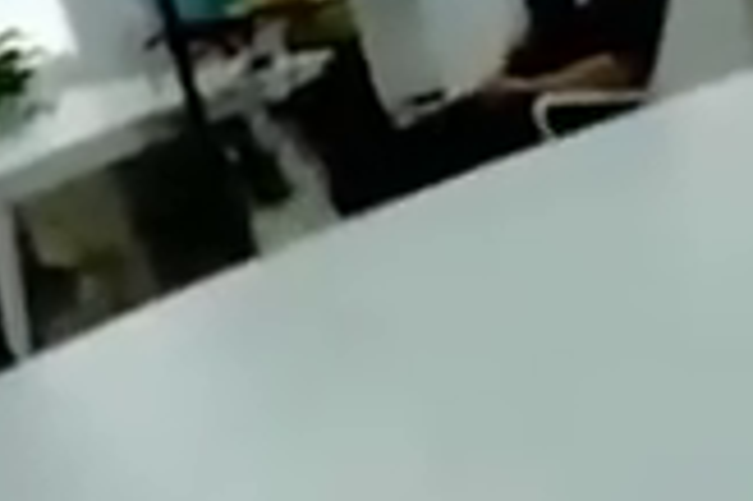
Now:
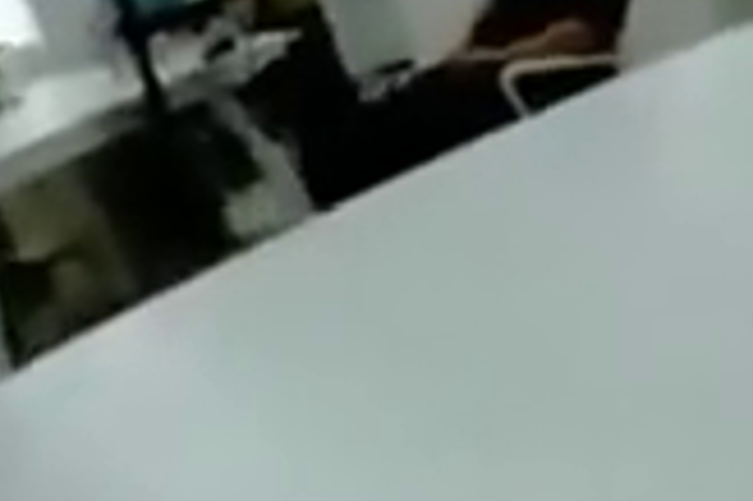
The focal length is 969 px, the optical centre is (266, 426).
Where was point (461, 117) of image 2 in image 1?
[496, 136]
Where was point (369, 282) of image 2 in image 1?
[408, 279]
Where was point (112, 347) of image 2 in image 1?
[154, 327]
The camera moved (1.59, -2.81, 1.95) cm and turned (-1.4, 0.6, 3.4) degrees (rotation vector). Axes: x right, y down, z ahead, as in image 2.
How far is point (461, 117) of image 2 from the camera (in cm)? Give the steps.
Same point in image 1: (496, 136)
Lens distortion: too large to triangulate
Estimated depth: about 203.4 cm
